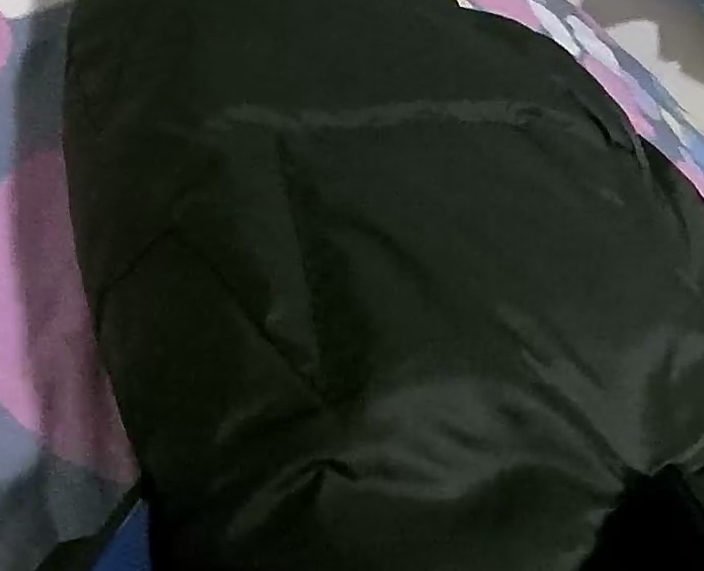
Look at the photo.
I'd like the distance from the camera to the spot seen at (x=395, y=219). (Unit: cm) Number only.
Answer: 12.1
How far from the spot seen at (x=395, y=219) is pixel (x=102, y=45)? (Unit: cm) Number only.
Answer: 10.0
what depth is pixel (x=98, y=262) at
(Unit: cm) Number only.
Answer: 12.9
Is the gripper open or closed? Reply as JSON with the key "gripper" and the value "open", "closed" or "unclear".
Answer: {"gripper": "unclear"}
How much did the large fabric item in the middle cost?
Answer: Can't tell from the photo.
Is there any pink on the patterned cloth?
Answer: Yes, there is.
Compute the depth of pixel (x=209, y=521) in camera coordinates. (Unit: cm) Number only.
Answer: 9.8
